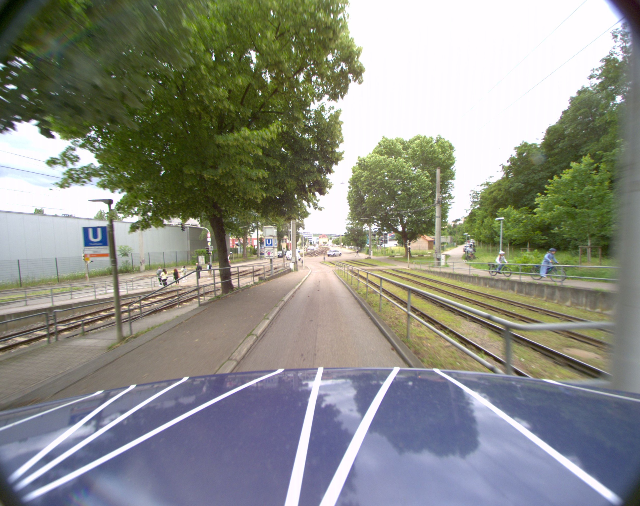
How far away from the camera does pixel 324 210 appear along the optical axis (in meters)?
9.57

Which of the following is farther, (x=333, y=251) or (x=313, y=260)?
(x=333, y=251)

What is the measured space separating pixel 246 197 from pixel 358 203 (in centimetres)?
4037

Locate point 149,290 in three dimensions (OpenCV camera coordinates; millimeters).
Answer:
(-13594, 2761, 17729)

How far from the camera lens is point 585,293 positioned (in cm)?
863

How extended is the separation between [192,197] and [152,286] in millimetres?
19296

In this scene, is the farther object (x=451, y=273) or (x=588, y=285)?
(x=451, y=273)

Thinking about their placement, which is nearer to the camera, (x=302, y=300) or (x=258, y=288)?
(x=302, y=300)

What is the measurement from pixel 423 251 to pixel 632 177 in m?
45.5

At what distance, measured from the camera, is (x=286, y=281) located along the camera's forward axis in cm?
1452

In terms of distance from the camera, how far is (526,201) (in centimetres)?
3360

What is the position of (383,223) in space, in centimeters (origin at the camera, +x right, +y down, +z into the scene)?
(1091, -562, 3918)

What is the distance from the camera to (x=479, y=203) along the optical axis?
70.1 meters

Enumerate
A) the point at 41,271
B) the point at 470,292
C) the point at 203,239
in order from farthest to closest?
the point at 203,239 → the point at 41,271 → the point at 470,292

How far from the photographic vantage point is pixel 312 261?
137 ft

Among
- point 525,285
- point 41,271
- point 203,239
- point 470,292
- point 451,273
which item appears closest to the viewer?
point 525,285

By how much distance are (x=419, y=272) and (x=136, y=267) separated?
122ft

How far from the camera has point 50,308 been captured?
11.6 meters

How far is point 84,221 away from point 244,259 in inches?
1053

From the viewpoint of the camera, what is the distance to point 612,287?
958 centimetres

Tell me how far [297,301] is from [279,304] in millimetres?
1000

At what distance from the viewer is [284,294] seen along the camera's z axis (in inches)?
357

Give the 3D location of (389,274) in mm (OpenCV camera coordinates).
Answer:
(6946, 1911, 22960)
